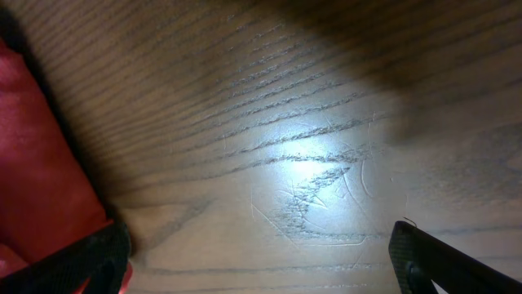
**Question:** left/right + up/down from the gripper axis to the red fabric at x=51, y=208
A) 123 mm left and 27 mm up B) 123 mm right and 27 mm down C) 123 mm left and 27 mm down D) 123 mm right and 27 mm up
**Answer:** C) 123 mm left and 27 mm down

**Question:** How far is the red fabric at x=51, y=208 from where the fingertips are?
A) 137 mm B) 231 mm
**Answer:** A) 137 mm

